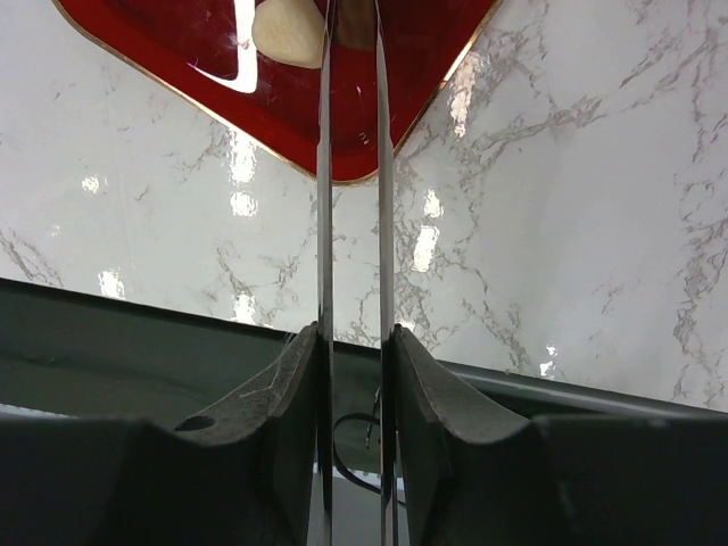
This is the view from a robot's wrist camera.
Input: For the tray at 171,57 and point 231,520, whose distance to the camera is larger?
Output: the tray at 171,57
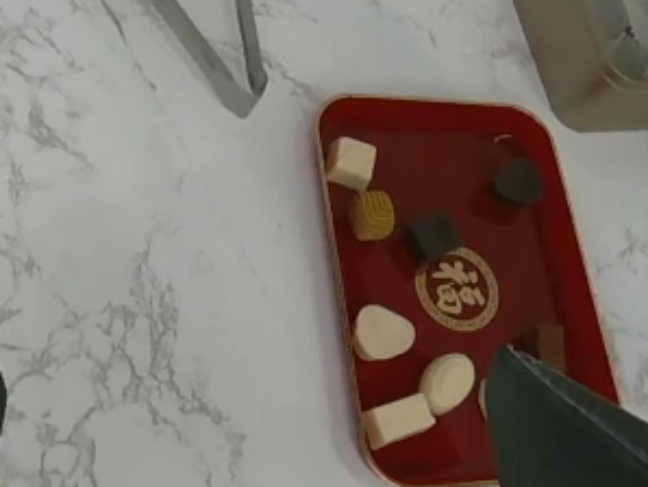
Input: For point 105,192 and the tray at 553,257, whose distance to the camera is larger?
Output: the tray at 553,257
